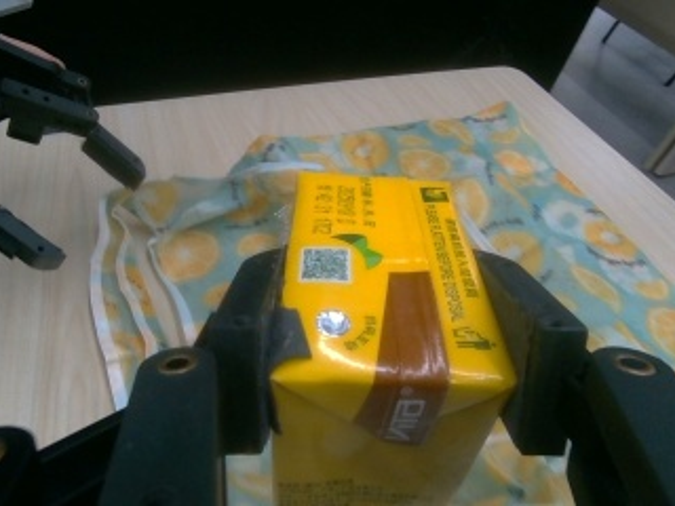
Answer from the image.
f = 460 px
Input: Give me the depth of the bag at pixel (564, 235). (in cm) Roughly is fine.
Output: Around 39 cm.
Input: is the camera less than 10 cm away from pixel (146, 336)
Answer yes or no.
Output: No.
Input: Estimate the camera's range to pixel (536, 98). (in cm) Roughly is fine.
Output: Around 54 cm.
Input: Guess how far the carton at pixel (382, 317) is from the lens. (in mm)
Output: Around 80 mm.
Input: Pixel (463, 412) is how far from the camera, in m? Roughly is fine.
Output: Around 0.08 m.
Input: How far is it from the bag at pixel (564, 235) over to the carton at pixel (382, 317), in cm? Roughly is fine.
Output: Around 37 cm.
